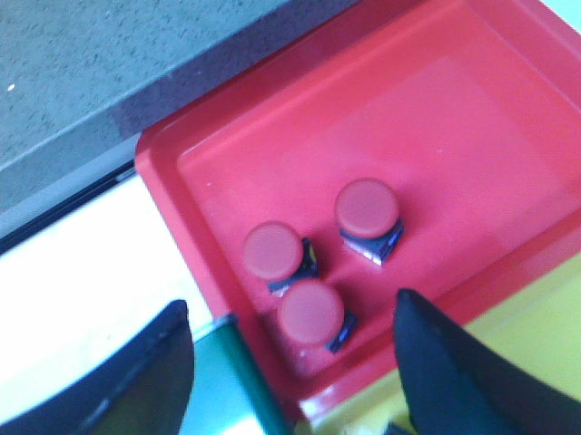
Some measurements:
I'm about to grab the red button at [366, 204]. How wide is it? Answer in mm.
roughly 37 millimeters
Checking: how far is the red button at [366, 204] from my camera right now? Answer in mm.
The depth is 261 millimeters.
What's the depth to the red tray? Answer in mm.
About 352 millimeters.
